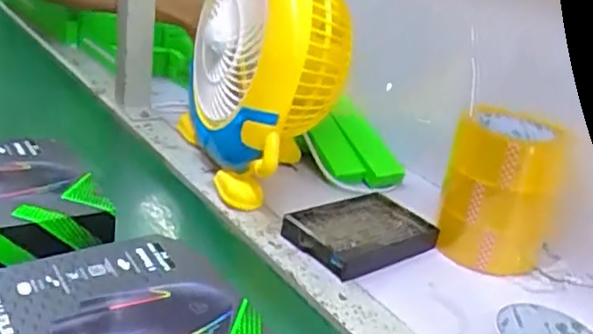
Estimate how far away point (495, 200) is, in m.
0.574
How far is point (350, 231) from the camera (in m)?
0.616
